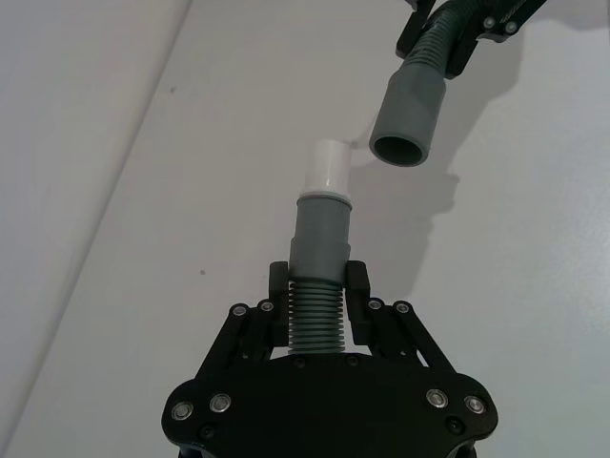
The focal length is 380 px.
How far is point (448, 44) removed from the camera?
17.8 centimetres

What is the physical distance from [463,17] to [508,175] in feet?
0.559

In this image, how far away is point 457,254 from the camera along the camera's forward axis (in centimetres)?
29.1

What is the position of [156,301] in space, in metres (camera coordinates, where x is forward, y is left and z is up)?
(0.341, 0.134, -0.065)

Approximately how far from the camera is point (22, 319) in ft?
1.178

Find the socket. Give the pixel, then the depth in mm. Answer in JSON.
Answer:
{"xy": [408, 114], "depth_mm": 165}

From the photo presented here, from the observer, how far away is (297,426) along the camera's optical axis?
0.093 m

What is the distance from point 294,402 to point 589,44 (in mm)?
417

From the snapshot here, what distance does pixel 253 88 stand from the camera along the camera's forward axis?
459 millimetres

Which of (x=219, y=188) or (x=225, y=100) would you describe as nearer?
(x=219, y=188)

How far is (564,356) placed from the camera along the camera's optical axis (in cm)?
24.2

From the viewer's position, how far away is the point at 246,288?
32.3cm

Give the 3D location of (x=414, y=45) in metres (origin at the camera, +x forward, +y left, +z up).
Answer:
(0.182, -0.054, 0.091)

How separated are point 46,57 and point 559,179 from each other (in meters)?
0.514

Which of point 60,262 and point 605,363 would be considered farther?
point 60,262

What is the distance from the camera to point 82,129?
1.437 feet

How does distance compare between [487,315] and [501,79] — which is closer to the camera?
[487,315]

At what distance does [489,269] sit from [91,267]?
0.375 m
